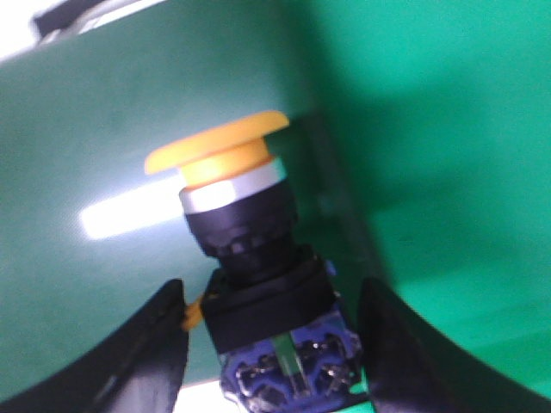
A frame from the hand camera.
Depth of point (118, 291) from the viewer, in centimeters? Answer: 17.7
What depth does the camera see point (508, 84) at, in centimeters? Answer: 16.7
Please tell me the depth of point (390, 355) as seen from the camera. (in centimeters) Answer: 7.7
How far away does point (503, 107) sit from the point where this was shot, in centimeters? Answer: 16.8
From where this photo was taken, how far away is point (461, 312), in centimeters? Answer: 17.9
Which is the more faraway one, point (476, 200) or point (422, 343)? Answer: point (476, 200)
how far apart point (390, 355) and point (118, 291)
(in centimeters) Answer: 13.2
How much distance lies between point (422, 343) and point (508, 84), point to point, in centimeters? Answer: 12.9
